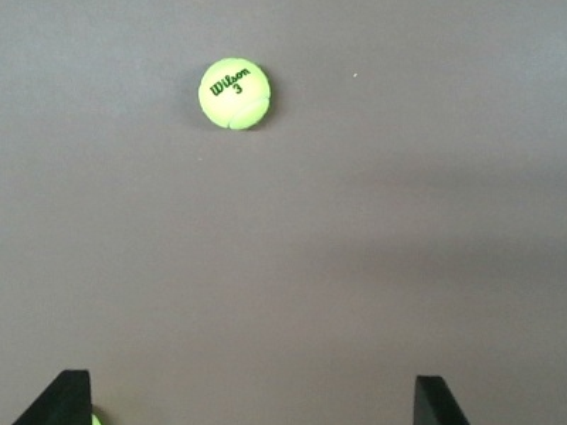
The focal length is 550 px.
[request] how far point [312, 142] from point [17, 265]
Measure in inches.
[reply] Best guess: 13.9 inches.
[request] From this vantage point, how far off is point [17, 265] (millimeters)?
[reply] Approximately 610 millimeters.
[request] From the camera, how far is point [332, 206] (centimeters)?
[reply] Looks like 58.9 centimeters.
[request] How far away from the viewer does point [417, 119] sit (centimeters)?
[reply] About 56.9 centimeters from the camera.
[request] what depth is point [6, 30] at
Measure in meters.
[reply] Maybe 0.562 meters.
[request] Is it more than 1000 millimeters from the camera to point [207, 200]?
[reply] No
